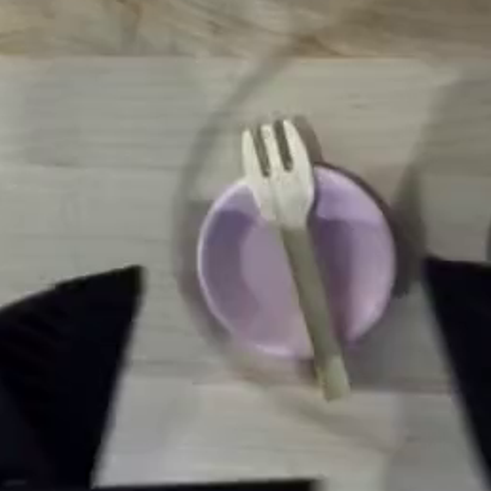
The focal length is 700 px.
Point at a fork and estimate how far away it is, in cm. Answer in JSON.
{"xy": [278, 168], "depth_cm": 26.8}
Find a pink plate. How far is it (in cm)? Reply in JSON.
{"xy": [240, 254], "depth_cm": 28.2}
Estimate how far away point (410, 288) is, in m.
0.282
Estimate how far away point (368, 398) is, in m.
0.292
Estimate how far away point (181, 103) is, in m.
0.282
